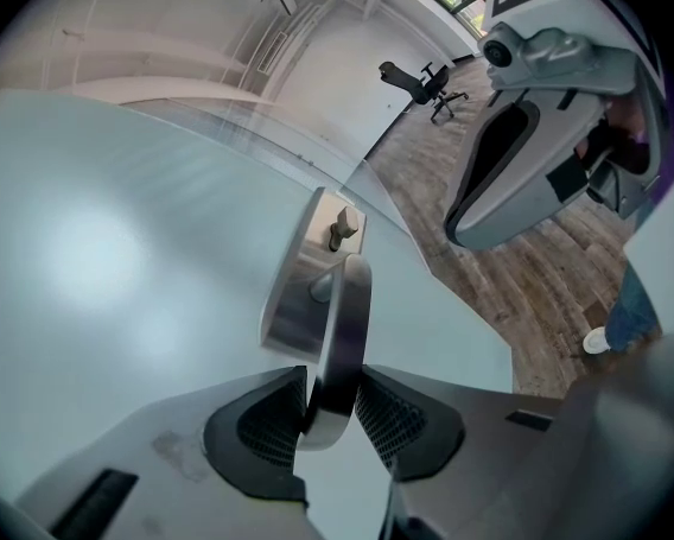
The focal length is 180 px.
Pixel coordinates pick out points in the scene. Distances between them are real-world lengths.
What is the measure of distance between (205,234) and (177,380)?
13.57 inches

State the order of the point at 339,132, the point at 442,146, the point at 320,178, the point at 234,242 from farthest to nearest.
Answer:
the point at 339,132 → the point at 442,146 → the point at 320,178 → the point at 234,242

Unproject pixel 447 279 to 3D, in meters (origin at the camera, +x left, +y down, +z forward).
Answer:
(-0.727, 0.057, 1.077)

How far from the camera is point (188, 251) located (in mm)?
340

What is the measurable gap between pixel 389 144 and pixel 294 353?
3844mm

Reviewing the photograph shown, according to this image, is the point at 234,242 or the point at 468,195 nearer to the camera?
the point at 468,195

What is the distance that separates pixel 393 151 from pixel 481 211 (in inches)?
134.11

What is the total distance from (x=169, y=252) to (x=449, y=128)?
276.3 cm

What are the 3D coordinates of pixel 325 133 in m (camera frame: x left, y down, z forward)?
(0.199, -2.798, 3.181)

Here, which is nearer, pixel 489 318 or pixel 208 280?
pixel 208 280

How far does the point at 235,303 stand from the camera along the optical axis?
0.345 m

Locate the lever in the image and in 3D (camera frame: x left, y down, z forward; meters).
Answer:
(345, 322), at (-0.005, 0.029, 0.096)

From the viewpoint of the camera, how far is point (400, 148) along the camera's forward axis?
2.507m

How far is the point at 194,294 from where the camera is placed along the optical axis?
305 mm

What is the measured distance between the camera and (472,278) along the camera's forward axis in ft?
3.073

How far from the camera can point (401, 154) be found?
240.1 centimetres

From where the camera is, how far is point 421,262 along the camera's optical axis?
49.80 inches

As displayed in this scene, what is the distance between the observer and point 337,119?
10.066 ft

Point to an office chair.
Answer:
(421, 86)
